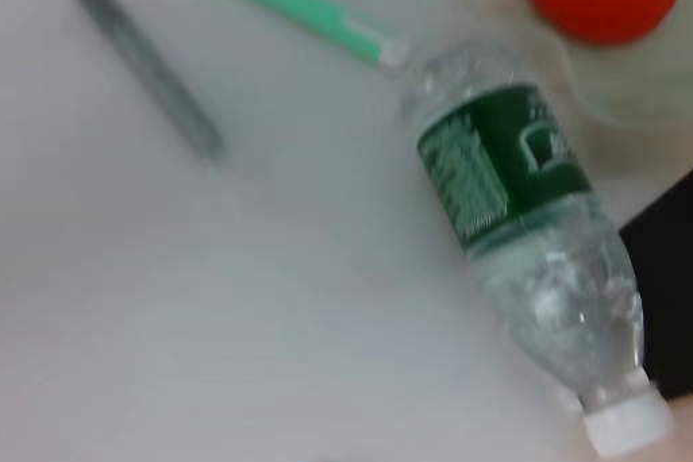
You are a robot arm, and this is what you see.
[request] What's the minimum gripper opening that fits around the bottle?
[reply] Probably around 5.5 centimetres.
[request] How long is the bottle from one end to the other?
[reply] About 20.9 centimetres, I think.
